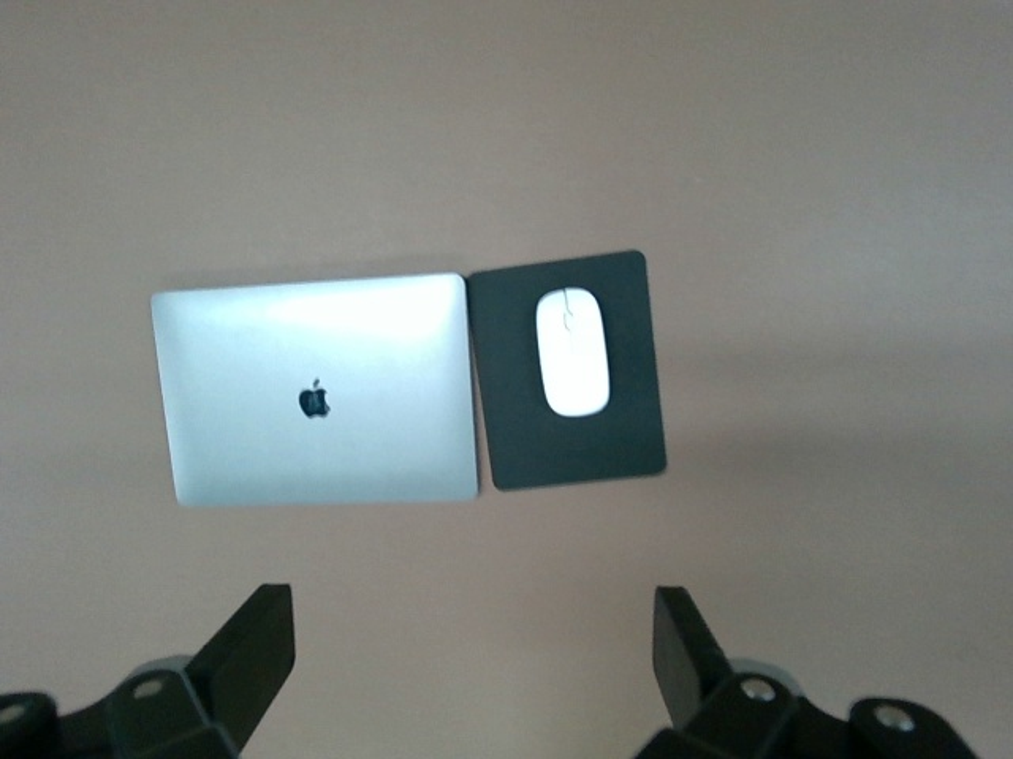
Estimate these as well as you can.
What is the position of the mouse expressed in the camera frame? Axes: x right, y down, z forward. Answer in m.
(0.057, -0.031, 0.551)

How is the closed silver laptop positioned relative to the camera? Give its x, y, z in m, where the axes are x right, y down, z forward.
(-0.182, 0.005, 0.576)

